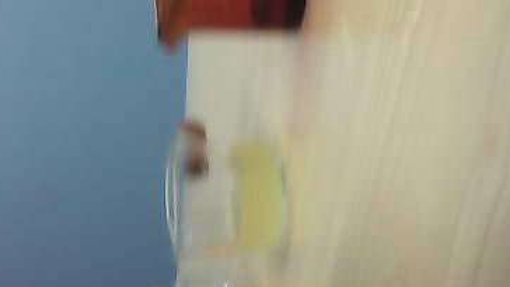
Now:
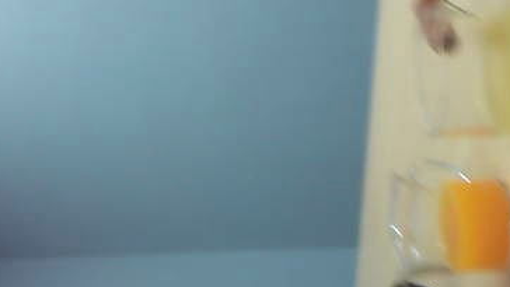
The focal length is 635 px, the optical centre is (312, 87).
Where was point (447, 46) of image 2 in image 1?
[196, 172]
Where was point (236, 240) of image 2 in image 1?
out of view
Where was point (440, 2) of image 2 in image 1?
[201, 129]
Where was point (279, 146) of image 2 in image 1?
[100, 264]
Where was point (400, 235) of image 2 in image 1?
out of view
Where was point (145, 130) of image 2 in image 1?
out of view
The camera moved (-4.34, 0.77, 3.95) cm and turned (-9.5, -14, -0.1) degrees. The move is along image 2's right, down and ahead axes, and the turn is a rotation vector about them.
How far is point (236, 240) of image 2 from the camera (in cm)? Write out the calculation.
Same point in image 1: out of view, so can't triangulate
Depth by eye ~ 258.7 cm
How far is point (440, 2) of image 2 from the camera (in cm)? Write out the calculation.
Same point in image 1: (201, 129)
Lens distortion: small
Without the rotation = (201, 129) rotated by (9.5, 14, 0.1) degrees = (358, 23)
Parallax in x = 358 - 440 = -82 px
Pixels from centre = 358 - 312 = 46 px
Depth = (focal length * move right - pixels from centre * move ahead) / parallax = (635 * (-4.34) - 46 * 3.95) / (-82) = (-2755.9 - 181.7) / (-82) = -2937.6 / (-82) = 35.8 cm
